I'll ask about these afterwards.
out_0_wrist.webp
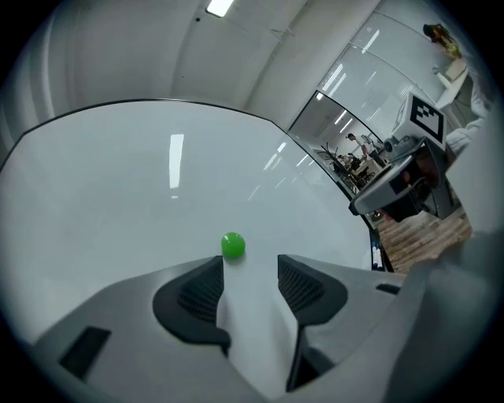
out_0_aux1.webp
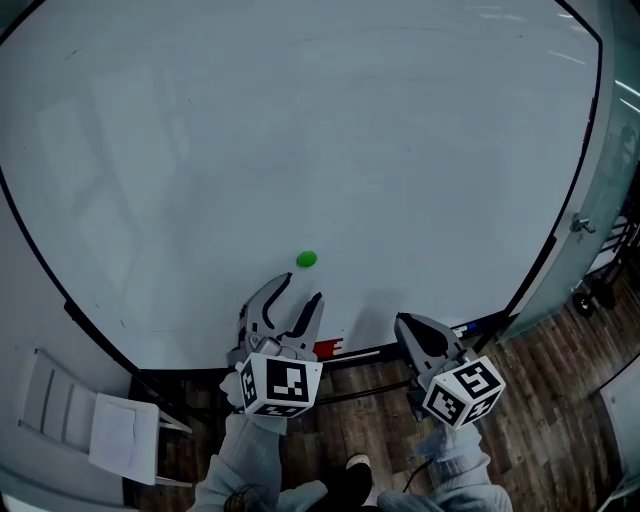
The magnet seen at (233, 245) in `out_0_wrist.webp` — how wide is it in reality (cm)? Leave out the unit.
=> 2.8
